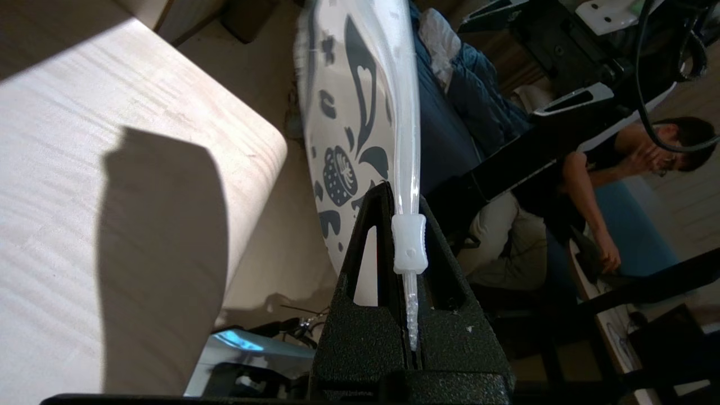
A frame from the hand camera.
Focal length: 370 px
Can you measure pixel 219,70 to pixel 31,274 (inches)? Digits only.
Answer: 63.5
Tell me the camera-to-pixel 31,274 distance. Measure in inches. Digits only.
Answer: 8.1
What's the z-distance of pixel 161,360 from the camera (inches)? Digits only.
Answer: 9.2
